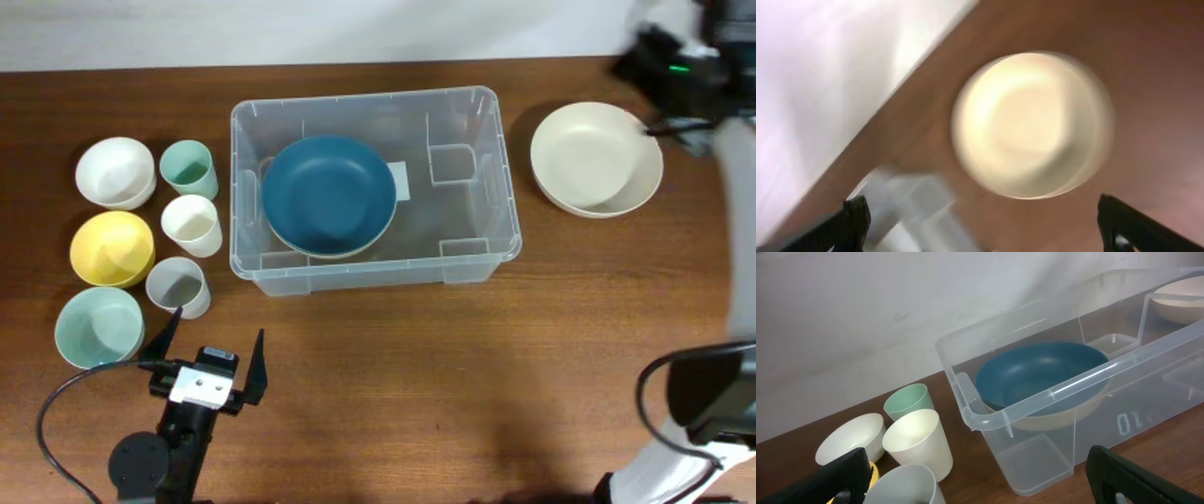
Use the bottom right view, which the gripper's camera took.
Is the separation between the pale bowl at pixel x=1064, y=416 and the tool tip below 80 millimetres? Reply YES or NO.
NO.
